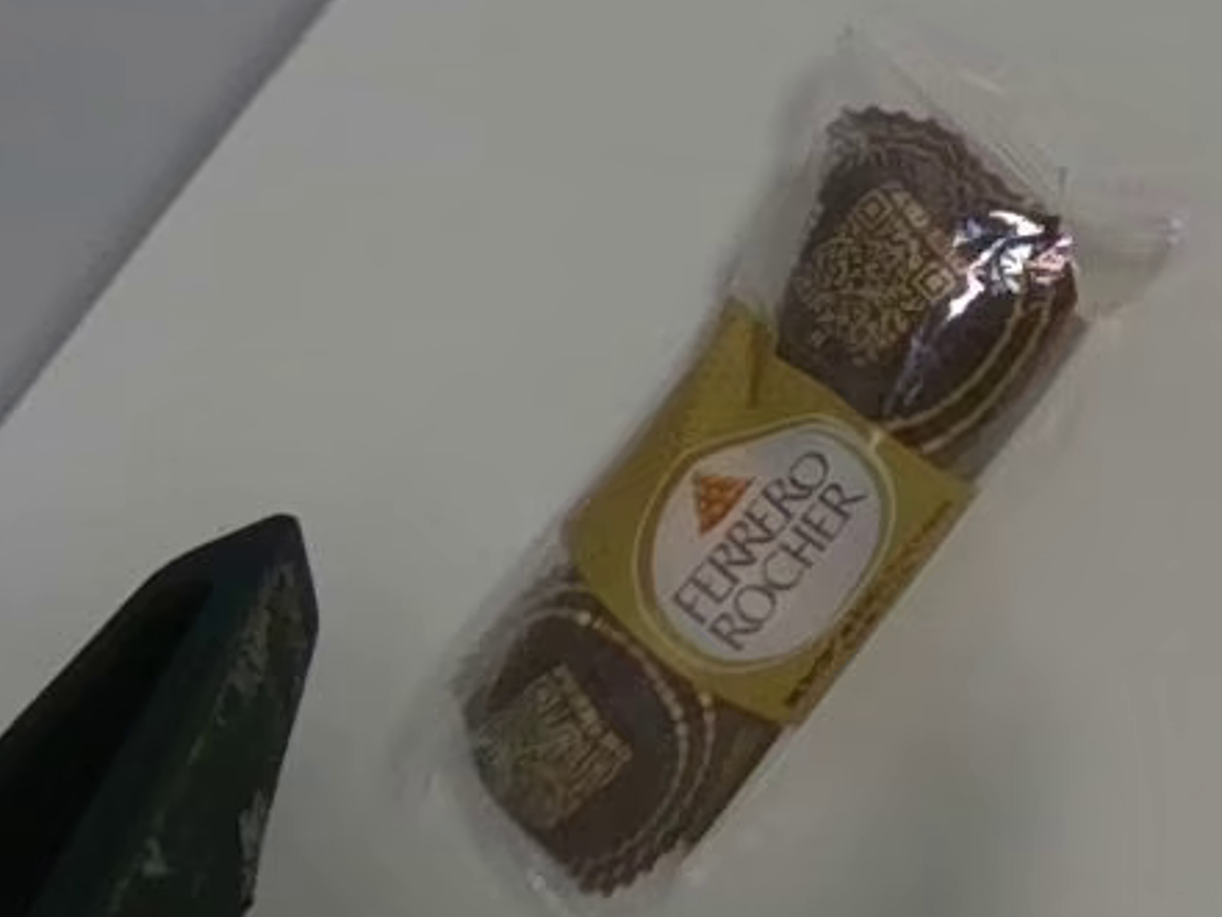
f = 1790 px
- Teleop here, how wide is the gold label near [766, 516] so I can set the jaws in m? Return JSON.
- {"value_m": 0.040}
